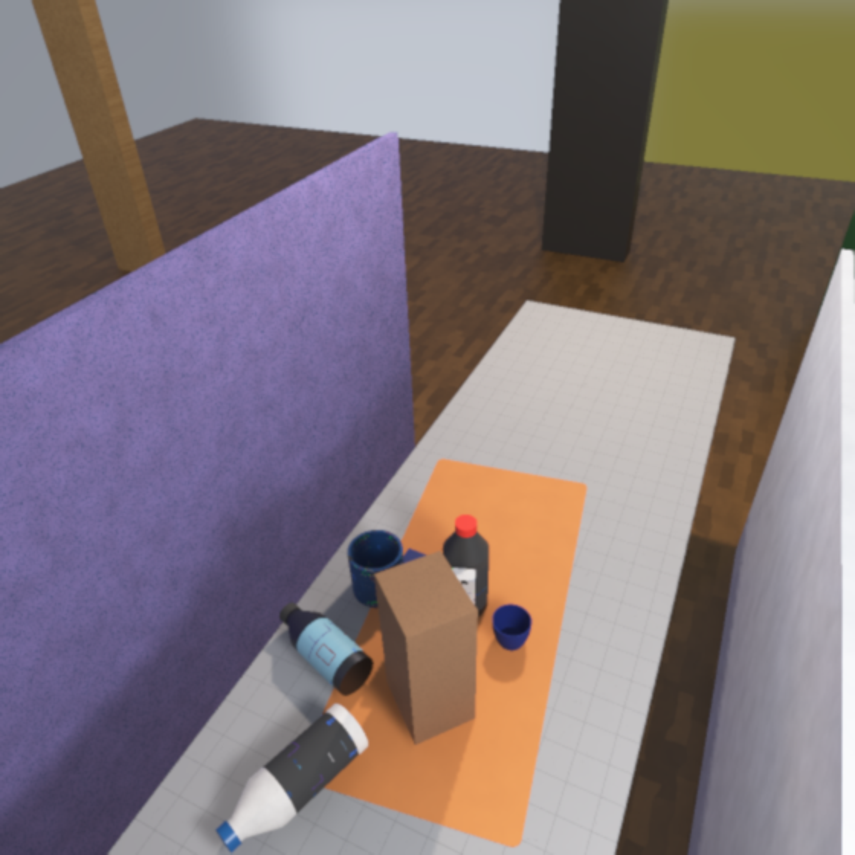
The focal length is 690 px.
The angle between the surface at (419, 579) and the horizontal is 0°.
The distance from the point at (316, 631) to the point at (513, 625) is 0.278 metres.
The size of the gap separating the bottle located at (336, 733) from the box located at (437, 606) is 0.055 metres.
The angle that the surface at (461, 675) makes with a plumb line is 0°.
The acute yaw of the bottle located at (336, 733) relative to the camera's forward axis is 46°.
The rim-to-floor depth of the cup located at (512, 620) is 0.041 metres.
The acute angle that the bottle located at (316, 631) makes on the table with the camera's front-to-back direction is 44°.
